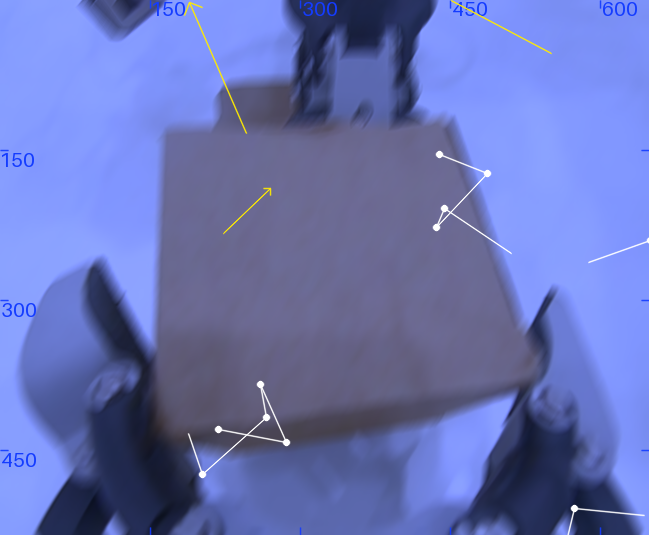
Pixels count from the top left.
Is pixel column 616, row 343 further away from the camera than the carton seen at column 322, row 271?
yes
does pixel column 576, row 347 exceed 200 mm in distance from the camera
no
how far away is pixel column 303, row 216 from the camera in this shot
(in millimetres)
around 100 mm
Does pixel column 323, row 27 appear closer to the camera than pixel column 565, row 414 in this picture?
no
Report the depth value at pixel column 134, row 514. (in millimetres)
around 64 mm
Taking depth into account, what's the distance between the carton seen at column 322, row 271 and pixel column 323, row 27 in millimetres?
around 85 mm
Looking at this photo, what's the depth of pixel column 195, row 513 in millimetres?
around 61 mm
